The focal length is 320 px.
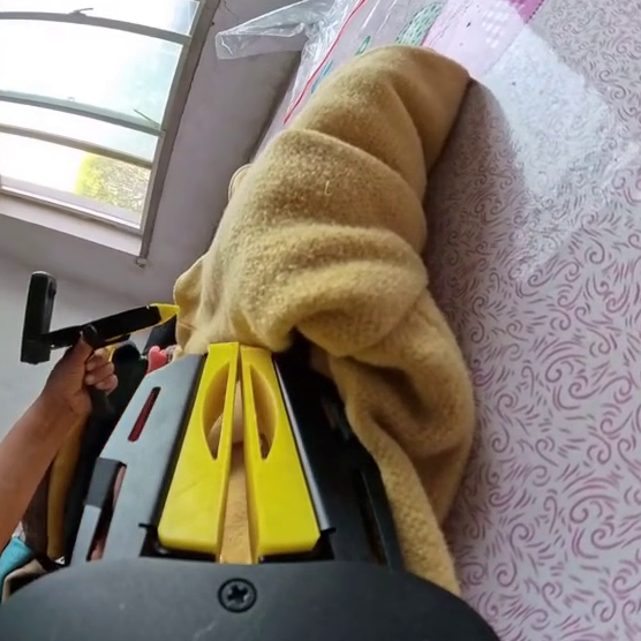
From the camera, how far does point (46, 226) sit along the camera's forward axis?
1.696m

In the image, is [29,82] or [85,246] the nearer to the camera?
[29,82]

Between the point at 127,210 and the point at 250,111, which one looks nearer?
the point at 250,111

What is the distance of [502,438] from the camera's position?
98 millimetres

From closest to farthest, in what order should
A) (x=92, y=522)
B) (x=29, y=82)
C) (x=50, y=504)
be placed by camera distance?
(x=92, y=522) → (x=50, y=504) → (x=29, y=82)

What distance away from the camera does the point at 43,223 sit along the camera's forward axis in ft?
5.546

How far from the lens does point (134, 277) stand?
7.222 feet

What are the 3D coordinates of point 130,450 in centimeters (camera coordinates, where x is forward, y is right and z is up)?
(6.4, -4.4, -3.2)

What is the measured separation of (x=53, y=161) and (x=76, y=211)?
42.1cm

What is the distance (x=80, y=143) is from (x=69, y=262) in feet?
3.151

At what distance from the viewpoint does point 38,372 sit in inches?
64.29

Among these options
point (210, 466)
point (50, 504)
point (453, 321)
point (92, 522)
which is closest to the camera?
point (92, 522)

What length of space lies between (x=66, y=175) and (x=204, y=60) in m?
1.419

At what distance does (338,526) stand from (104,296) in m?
2.835

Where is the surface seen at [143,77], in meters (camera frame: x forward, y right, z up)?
(1.310, -0.859, 1.376)

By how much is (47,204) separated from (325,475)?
2736mm

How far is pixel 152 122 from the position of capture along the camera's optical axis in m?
1.546

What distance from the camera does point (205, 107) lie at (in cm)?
133.1

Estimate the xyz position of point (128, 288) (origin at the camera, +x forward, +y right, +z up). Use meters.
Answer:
(2.295, -1.538, 0.285)

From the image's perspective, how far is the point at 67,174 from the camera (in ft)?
5.546

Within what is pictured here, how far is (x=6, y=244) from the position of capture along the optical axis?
5.605ft

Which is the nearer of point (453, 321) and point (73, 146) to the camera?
point (453, 321)

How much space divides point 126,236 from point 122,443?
2504mm
